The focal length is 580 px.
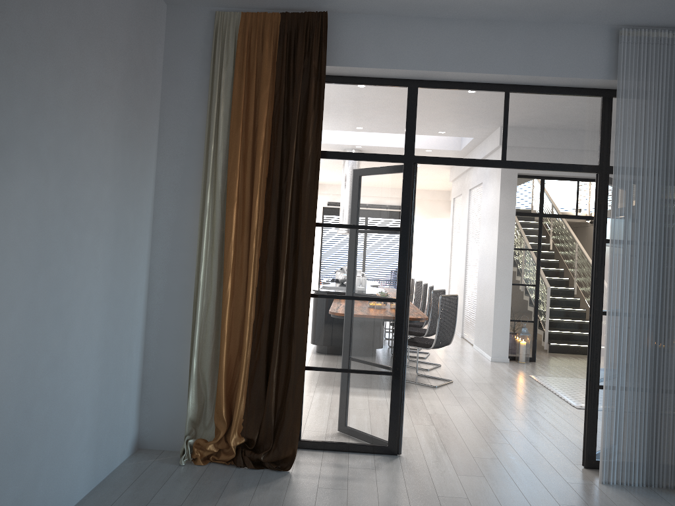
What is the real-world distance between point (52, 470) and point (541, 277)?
8.56 meters

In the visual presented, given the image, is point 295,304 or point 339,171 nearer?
point 295,304

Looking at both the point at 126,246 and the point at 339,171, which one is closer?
the point at 126,246

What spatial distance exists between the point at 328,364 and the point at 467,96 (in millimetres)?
2178

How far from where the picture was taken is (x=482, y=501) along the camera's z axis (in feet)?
11.3

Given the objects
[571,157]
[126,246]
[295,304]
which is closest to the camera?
[126,246]

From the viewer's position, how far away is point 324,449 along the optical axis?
164 inches

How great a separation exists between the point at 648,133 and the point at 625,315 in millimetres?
1235

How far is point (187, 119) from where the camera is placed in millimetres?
4055

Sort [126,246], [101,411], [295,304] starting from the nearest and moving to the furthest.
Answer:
[101,411] < [126,246] < [295,304]

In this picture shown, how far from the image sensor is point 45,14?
2.55 meters

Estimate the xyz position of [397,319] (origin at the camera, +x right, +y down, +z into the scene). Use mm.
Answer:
(432, 588, 4183)

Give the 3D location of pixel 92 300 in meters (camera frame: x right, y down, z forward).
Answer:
(-1.33, 0.34, 3.18)

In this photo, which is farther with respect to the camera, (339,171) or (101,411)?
(339,171)

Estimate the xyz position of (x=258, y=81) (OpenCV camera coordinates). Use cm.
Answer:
(-54, -107, 400)

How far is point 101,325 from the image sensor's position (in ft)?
10.9

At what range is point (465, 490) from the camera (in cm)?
361

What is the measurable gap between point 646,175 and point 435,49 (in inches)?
64.8

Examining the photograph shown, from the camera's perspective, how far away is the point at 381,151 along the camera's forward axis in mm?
4232

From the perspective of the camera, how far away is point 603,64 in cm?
398

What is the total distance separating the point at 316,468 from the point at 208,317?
122 centimetres

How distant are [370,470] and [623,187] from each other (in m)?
2.52

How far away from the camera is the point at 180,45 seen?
407cm
